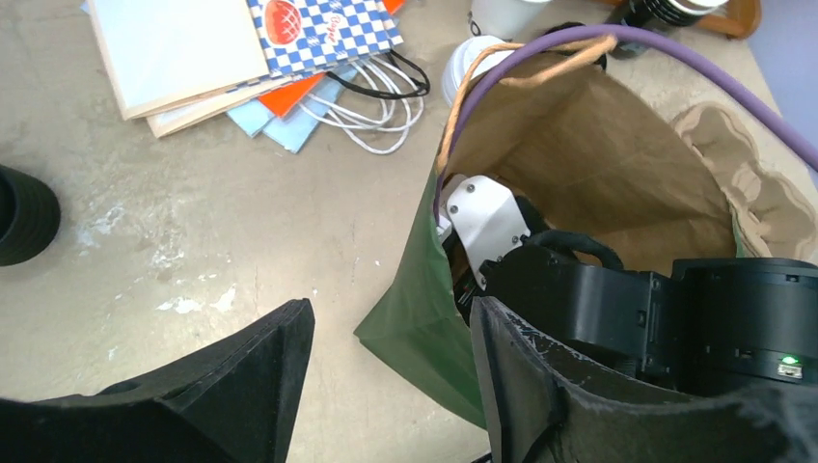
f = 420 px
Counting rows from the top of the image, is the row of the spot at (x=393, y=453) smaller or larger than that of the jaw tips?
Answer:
The row number is larger for the spot at (x=393, y=453).
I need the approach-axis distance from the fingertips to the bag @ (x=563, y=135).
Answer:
The bag @ (x=563, y=135): 15.6 centimetres.
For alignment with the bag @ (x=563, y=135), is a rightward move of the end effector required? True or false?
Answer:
True
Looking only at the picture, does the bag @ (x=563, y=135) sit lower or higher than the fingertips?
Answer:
In the picture, the bag @ (x=563, y=135) appears higher than the fingertips.
